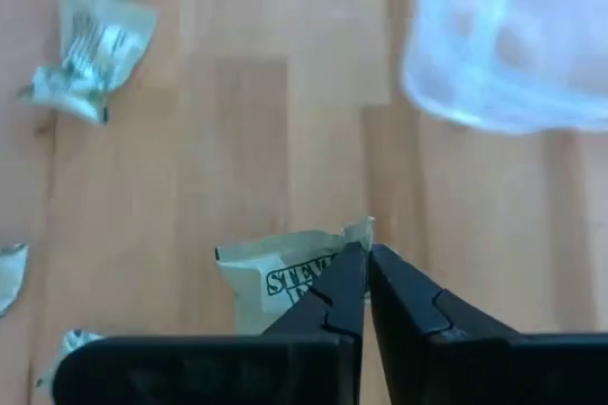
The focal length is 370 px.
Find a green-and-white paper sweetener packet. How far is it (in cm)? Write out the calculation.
Pixel: (1, 260)
Edges: (4, 248), (4, 315)
Size in pixels = 315 - 248 = 67 px
True size ≈ 2.4 cm
Distance from the camera = focal length * true size / size in pixels = 370 * 2.4 / 67 = 13.3 cm
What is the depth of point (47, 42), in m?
0.142
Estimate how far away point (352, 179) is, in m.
0.151
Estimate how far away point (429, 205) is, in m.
0.154
